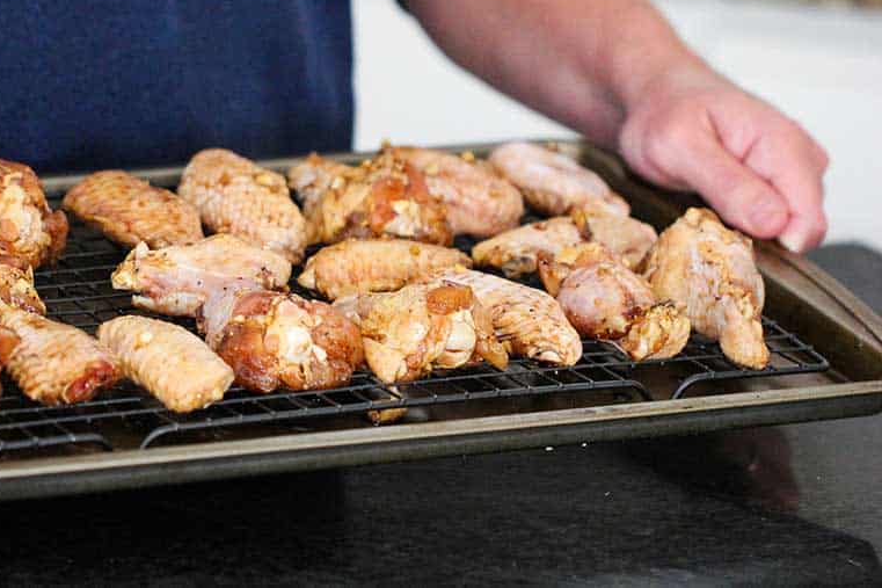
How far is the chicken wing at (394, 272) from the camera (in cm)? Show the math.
Endpoints: (297, 283), (464, 254)
Actual span: about 7.7 cm
Span in the image = sqrt((464 - 297)^2 + (283 - 254)^2) = 169 px
Focal length: about 3220 px
Depth = focal length * actual span / span in the image = 3220 * 7.7 / 169 = 146.7 cm
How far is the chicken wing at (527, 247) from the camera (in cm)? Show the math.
Endpoints: (477, 265), (578, 226)
Actual span: about 5.0 cm
Span in the image = sqrt((578 - 477)^2 + (265 - 226)^2) = 108 px
Depth = focal length * actual span / span in the image = 3220 * 5.0 / 108 = 149.1 cm
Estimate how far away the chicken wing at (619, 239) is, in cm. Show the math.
Endpoints: (575, 208), (647, 256)
Actual span: about 4.1 cm
Span in the image = sqrt((647 - 575)^2 + (256 - 208)^2) = 87 px
Depth = focal length * actual span / span in the image = 3220 * 4.1 / 87 = 151.7 cm
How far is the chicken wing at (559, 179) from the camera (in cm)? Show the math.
Endpoints: (504, 143), (626, 216)
Actual span: about 7.0 cm
Span in the image = sqrt((626 - 504)^2 + (216 - 143)^2) = 142 px
Depth = focal length * actual span / span in the image = 3220 * 7.0 / 142 = 158.7 cm
